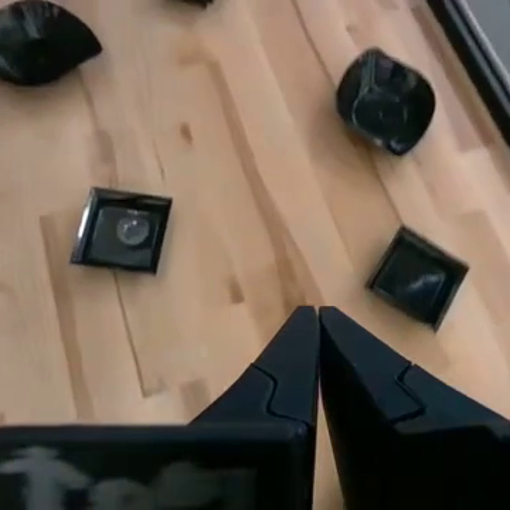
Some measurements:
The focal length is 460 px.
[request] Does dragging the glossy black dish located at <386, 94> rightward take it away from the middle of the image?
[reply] yes
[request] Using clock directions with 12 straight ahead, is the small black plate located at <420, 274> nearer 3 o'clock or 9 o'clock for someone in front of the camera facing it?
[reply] 9 o'clock
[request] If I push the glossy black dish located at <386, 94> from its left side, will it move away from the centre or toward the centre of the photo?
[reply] away from the centre
